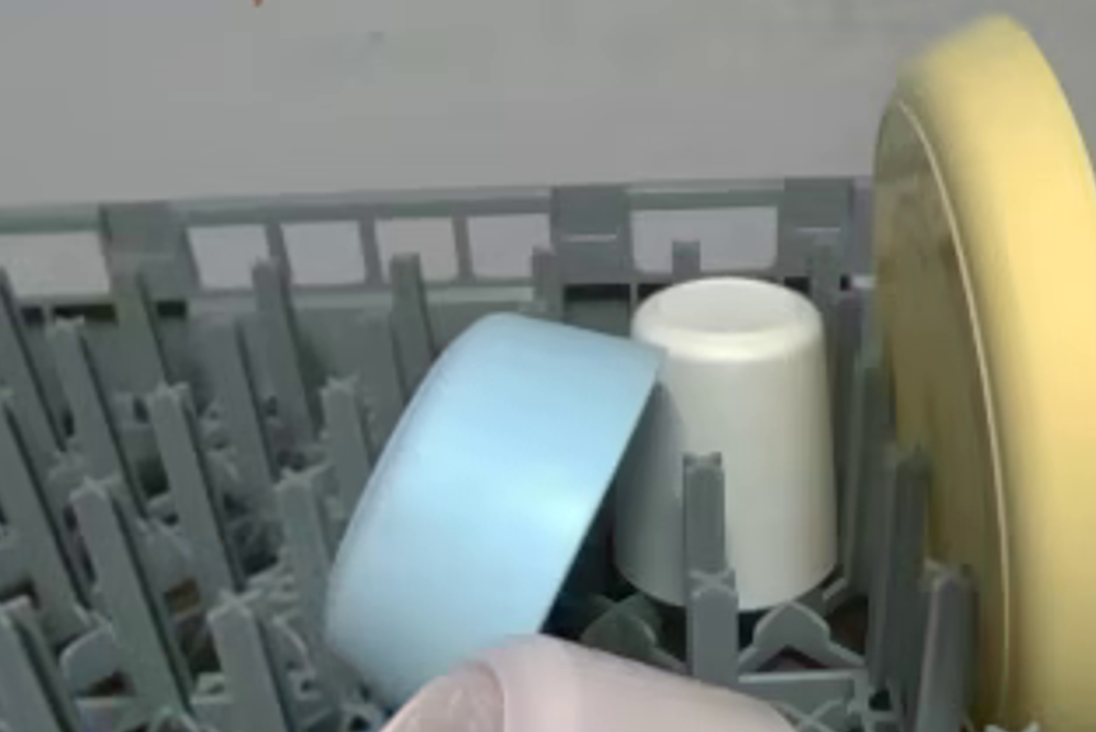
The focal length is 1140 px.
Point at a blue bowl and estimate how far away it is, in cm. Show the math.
Location: (488, 481)
Opposite edges: (386, 698), (565, 326)
Size in the image = sqrt((565 - 386)^2 + (698 - 326)^2) = 413 px
True size: about 10.0 cm
Depth = focal length * true size / size in the image = 1140 * 10.0 / 413 = 27.6 cm
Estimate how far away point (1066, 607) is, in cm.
21.0
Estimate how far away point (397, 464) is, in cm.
25.8
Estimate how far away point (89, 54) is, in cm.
57.0
